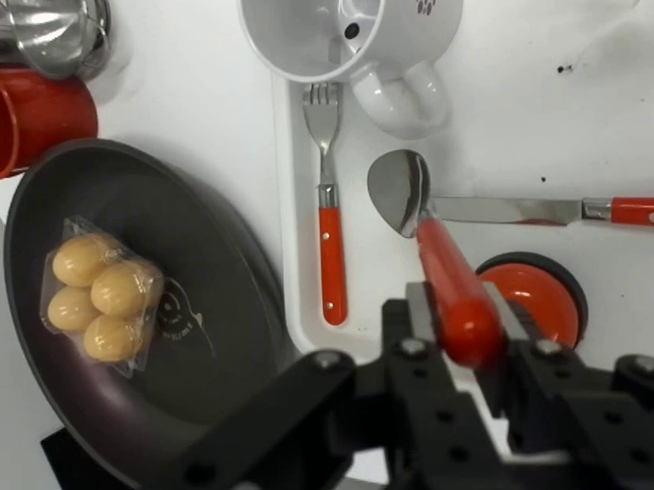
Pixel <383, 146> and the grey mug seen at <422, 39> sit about 8.6 centimeters from each other.
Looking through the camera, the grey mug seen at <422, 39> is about 30.0 centimeters away.
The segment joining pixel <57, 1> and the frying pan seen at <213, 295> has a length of 26.4 centimeters.
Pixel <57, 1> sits 46.5 centimeters from the camera.
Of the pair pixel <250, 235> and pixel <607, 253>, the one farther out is pixel <250, 235>.
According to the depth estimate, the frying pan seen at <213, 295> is 49.3 centimeters from the camera.
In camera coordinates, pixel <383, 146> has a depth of 37.4 centimeters.
